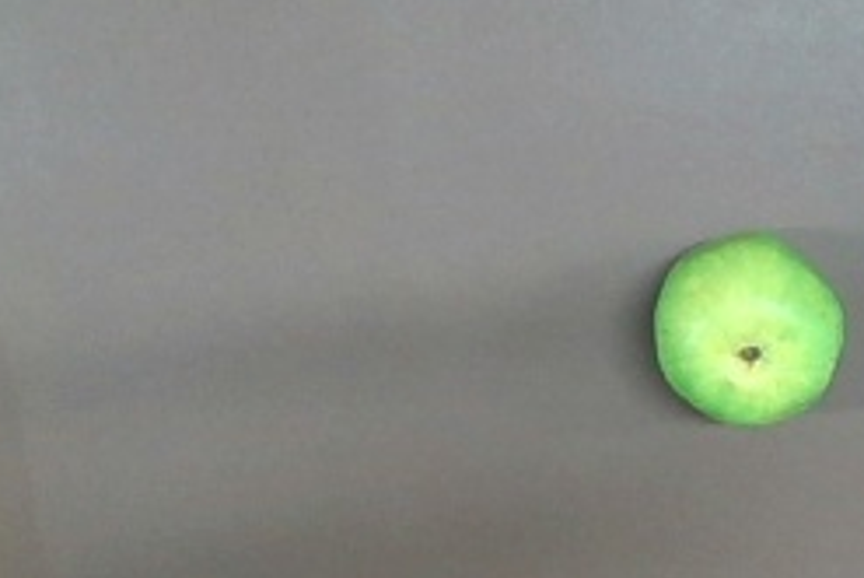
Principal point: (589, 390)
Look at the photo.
Operator: If the camera's axes are x right, y down, z forward, what are the coordinates of the apple relative to the camera, in centimeters?
Robot: (6.2, -2.6, 53.2)
